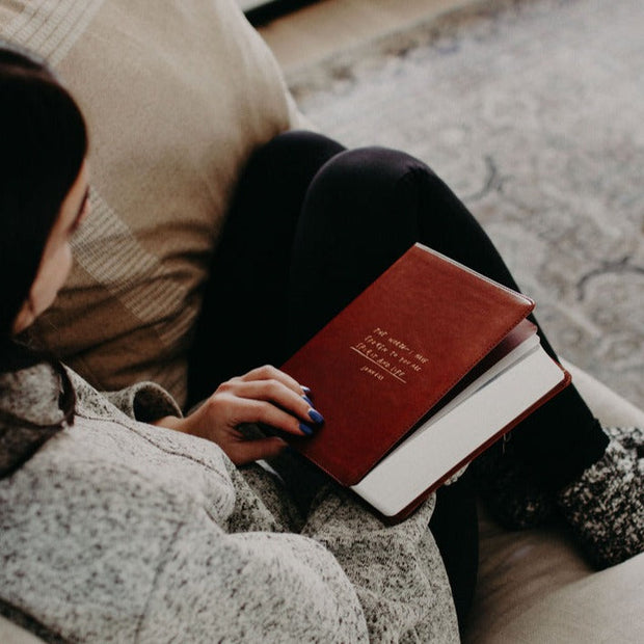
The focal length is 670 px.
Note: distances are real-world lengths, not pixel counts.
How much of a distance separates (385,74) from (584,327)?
100 centimetres

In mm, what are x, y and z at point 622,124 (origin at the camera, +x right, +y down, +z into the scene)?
(674, -444, 1508)

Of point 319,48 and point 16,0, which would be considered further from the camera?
point 319,48

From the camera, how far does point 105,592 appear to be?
369mm

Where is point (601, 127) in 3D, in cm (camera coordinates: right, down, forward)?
(63, -44, 151)

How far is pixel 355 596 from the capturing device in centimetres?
48

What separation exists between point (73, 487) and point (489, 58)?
1736 millimetres

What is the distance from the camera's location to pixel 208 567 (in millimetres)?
389

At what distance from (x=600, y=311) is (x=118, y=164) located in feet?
2.85

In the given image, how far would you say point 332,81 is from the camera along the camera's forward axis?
73.9 inches

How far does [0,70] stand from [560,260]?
1111 millimetres

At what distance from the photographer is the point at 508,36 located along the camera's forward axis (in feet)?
6.11

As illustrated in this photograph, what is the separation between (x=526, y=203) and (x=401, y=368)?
0.93 m

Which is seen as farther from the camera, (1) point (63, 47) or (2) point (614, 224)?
(2) point (614, 224)

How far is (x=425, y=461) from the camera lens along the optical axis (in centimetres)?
53

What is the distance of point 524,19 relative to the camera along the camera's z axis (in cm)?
191

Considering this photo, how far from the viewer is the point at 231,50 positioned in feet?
2.71

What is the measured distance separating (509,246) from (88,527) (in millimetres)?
1097

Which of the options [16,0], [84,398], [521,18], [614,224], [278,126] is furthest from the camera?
[521,18]

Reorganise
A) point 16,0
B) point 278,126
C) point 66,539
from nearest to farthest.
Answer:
point 66,539, point 16,0, point 278,126

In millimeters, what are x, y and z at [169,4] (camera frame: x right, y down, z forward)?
(-177, -368, 781)

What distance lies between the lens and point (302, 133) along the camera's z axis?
86 centimetres

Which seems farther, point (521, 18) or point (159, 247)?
point (521, 18)
